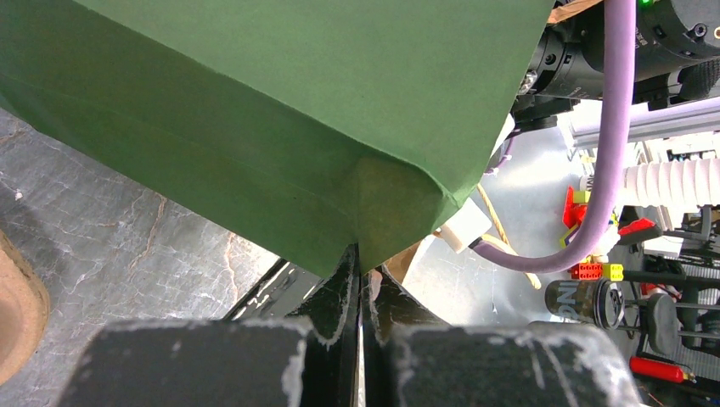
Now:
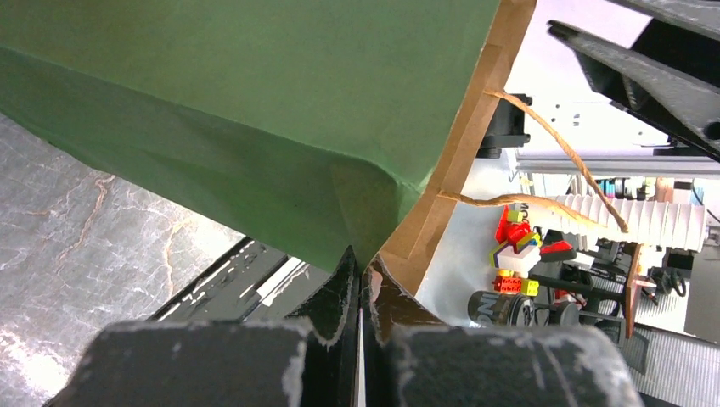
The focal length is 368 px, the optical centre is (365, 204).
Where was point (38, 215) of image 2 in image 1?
[109, 227]
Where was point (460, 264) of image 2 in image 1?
[529, 252]
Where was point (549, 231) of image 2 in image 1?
[625, 208]
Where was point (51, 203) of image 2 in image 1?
[119, 214]
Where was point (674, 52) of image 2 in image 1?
out of view
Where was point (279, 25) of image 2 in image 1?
out of view
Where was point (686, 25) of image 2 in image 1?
out of view
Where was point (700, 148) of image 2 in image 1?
out of view
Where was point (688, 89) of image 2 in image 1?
out of view
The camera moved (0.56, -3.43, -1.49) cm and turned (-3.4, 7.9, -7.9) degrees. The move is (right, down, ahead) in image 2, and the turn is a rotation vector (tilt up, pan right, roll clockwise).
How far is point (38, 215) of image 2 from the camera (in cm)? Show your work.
Match in image 1: (109, 227)
Lens distortion: small
With the camera's turn undone = (109, 227) rotated by (3.4, -7.9, 7.9) degrees = (26, 163)
Parallax in y = 163 − 215 = -52 px
Pixels from centre = 163 − 204 = -41 px
Depth = (focal length × move down − pixels from centre × move ahead) ÷ parallax = (368 × (-3.43) − (-41) × (-1.49)) ÷ (-52) = (-1262.24 − 61.09) ÷ (-52) = -1323.33 ÷ (-52) = 25.4 cm
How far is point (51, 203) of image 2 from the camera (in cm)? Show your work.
Match in image 1: (119, 214)
Lens distortion: small
With the camera's turn undone = (119, 214) rotated by (3.4, -7.9, 7.9) degrees = (39, 150)
Parallax in y = 150 − 203 = -53 px
Pixels from centre = 150 − 204 = -54 px
Depth = (focal length × move down − pixels from centre × move ahead) ÷ parallax = (368 × (-3.43) − (-54) × (-1.49)) ÷ (-53) = (-1262.24 − 80.46) ÷ (-53) = -1342.7 ÷ (-53) = 25.3 cm
